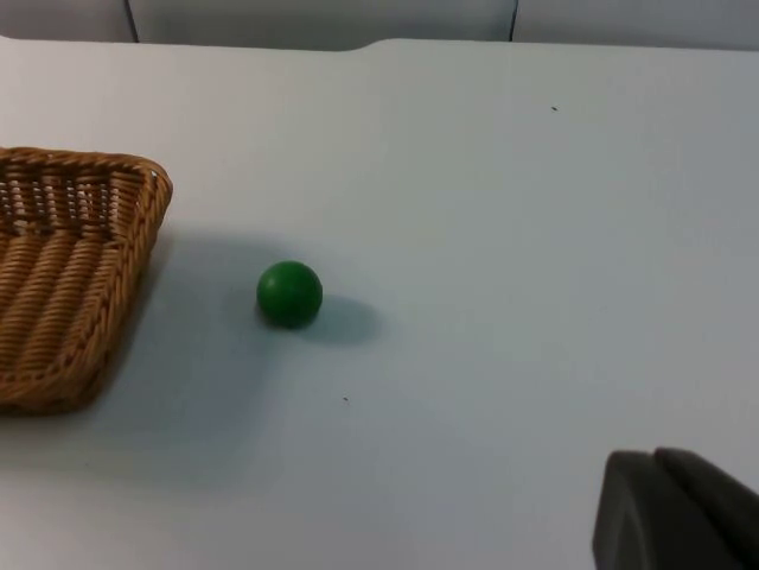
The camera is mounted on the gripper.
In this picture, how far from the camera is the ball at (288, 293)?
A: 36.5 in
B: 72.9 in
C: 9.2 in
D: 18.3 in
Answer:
D
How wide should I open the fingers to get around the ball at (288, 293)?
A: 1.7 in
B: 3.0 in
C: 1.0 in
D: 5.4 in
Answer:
A
